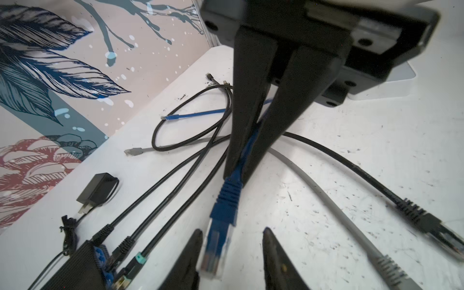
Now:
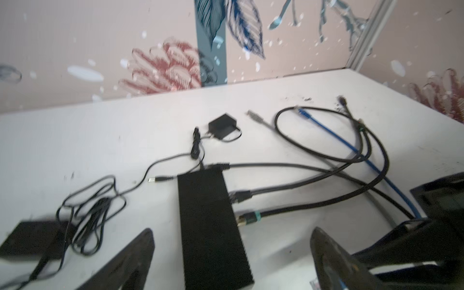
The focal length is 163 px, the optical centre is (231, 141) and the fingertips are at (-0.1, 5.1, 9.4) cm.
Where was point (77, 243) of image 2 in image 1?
out of view
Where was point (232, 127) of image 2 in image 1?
[110, 181]
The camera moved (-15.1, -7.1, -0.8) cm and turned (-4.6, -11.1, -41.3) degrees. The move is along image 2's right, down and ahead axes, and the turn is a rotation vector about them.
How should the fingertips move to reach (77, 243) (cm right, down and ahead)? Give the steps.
Same point in image 1: out of view, so can't triangulate
Depth ≈ 18.8 cm
Right of the camera ≈ -17.7 cm
Down from the camera ≈ 11.0 cm
Offset = (right, down, depth) - fingertips = (-17.7, 11.0, 18.8) - (-0.1, 5.1, 9.4) = (-17.6, 5.9, 9.4) cm
Between the fingers? no
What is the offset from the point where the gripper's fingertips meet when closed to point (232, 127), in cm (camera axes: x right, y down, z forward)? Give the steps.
Same point in image 1: (110, 181)
Lens distortion: small
Without the rotation = (110, 181) rotated by (4.6, 11.1, 41.3) degrees = (158, 95)
Shift in x = 158 - 232 = -74 px
Pixels from centre = 158 - 231 = -73 px
Depth = (focal length · move right - pixels from centre · move ahead) / shift = (163 · (-15.1) - (-73) · (-0.8)) / (-74) = (-2461.3 - 58.4) / (-74) = -2519.7 / (-74) = 34.0 cm
Right of the camera ≈ 0.4 cm
Down from the camera ≈ -2.7 cm
Offset = (right, down, depth) - fingertips = (0.4, -2.7, 34.0) - (-0.1, 5.1, 9.4) = (0.5, -7.8, 24.6) cm
Between the fingers? no
